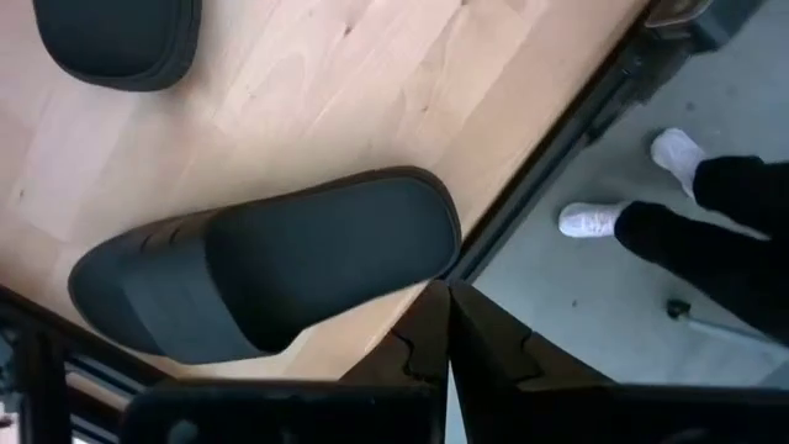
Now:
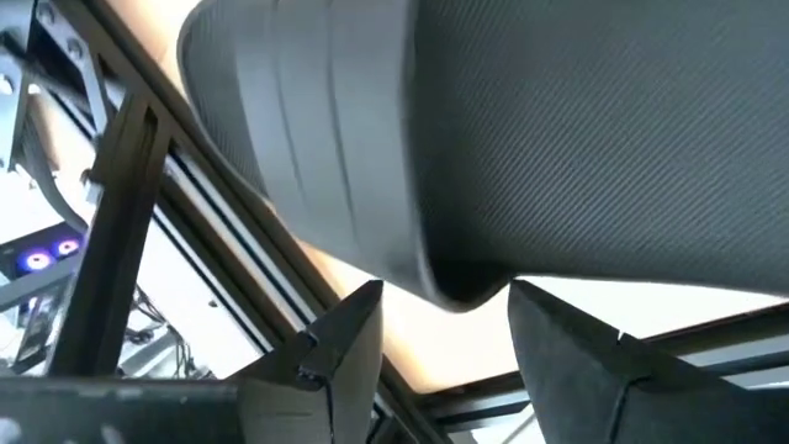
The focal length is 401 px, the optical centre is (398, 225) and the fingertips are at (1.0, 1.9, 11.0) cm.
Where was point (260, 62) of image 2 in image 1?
[138, 279]
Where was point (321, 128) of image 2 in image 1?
[180, 298]
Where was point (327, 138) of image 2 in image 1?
[183, 301]
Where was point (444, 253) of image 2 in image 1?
[259, 332]
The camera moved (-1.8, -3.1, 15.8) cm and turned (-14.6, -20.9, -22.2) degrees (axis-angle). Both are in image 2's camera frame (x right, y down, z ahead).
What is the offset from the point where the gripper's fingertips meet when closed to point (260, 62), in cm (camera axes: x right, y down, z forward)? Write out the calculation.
In image 1: (138, 279)
Lens distortion: too large to triangulate
Depth by eye ~ 11.2 cm
Right of the camera = (x - centre x) * depth / focal length = (260 - 398) * 11.2 / 401 = -3.9 cm
Down from the camera = (y - centre y) * depth / focal length = (62 - 225) * 11.2 / 401 = -4.6 cm
From the fingertips = (right, down, depth) - fingertips = (-3.9, -4.6, 11.2) - (1.0, 1.9, 11.0) = (-4.9, -6.5, 0.2) cm
Would the fingertips close on that exact spot? no
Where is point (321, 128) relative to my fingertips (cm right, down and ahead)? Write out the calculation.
In image 1: (180, 298)
Lens distortion: small, but the parallax is too slight for a reliable depth
Depth by eye ~ 10.4 cm
Right of the camera = (x - centre x) * depth / focal length = (321 - 398) * 10.4 / 401 = -2.0 cm
Down from the camera = (y - centre y) * depth / focal length = (128 - 225) * 10.4 / 401 = -2.5 cm
From the fingertips = (right, down, depth) - fingertips = (-2.0, -2.5, 10.4) - (1.0, 1.9, 11.0) = (-3.0, -4.4, -0.6) cm
Would the fingertips close on that exact spot? no
